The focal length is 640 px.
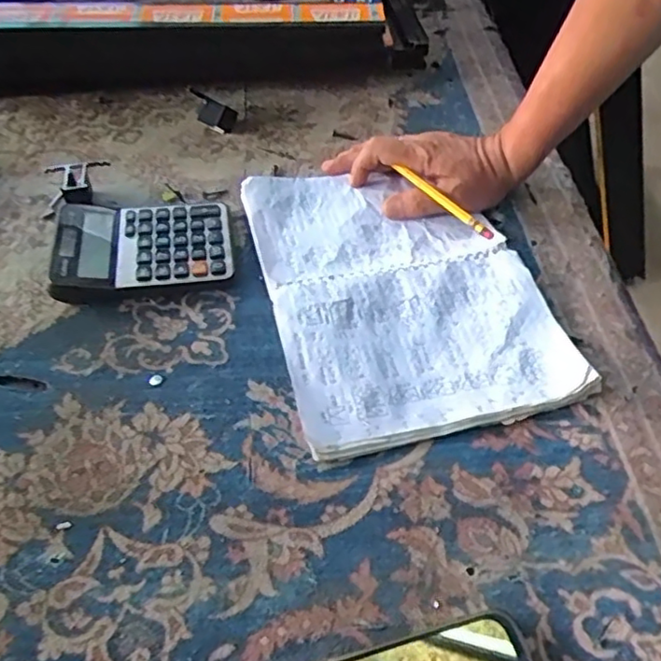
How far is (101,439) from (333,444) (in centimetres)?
15.2

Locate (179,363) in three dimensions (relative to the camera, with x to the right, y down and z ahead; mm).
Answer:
(-108, 24, 462)

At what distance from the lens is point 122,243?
20.68 inches

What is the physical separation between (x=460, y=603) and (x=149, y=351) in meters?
0.27

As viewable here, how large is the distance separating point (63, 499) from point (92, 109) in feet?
1.57

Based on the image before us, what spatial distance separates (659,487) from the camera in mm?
393

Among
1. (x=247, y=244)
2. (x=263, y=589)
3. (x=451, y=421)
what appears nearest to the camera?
(x=263, y=589)

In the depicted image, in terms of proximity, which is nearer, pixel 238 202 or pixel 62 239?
pixel 62 239

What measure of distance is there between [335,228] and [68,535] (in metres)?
0.32

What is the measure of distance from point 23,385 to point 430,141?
388 mm

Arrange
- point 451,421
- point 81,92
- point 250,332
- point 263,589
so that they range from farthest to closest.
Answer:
point 81,92, point 250,332, point 451,421, point 263,589

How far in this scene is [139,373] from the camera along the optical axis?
456 millimetres

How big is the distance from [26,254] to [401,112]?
41.1cm

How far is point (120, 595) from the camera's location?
354 millimetres

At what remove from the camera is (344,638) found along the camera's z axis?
1.112 ft

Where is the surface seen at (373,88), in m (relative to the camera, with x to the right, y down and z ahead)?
(0.049, -0.276, 0.732)

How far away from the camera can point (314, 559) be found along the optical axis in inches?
14.50

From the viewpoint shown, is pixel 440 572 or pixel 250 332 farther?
pixel 250 332

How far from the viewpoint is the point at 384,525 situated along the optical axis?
15.07 inches

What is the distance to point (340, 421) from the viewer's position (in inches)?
16.61

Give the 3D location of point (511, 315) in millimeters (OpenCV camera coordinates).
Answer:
(135, -12, 480)

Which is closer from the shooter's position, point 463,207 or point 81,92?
point 463,207

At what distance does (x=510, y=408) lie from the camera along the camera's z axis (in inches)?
16.93
